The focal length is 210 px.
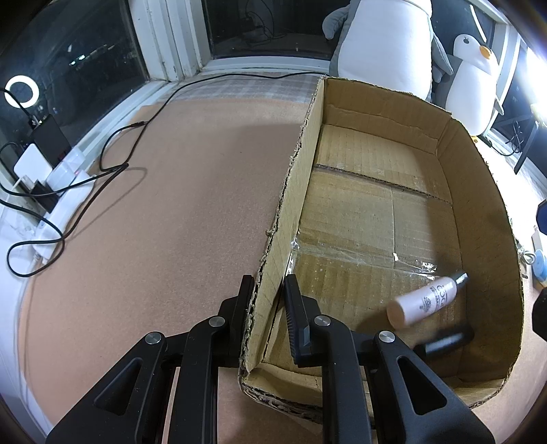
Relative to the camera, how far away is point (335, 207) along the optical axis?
15.7 cm

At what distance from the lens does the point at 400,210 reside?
0.504ft

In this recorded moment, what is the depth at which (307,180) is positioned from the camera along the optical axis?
0.160 m

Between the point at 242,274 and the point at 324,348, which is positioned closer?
the point at 324,348

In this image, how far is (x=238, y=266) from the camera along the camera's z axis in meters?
0.142

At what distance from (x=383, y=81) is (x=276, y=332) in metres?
0.328

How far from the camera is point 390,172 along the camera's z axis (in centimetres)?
17.4

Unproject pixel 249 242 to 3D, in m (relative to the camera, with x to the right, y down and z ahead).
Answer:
(-0.015, 0.011, 0.151)

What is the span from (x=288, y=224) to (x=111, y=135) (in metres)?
0.325

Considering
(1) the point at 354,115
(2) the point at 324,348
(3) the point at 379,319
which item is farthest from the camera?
(1) the point at 354,115

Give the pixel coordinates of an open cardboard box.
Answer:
(485,191)

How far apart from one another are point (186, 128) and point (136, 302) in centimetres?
21.7

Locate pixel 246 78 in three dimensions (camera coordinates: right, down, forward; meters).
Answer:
(-0.046, -0.287, 0.329)

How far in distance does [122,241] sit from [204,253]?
87 mm

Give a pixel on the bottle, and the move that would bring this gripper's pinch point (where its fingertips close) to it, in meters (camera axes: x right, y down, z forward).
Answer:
[424,301], offset (0.093, 0.010, -0.036)

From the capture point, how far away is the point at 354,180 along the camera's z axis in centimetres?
17.0

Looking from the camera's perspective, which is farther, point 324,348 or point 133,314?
point 133,314

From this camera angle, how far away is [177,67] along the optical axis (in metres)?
0.334

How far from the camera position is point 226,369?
0.353 ft
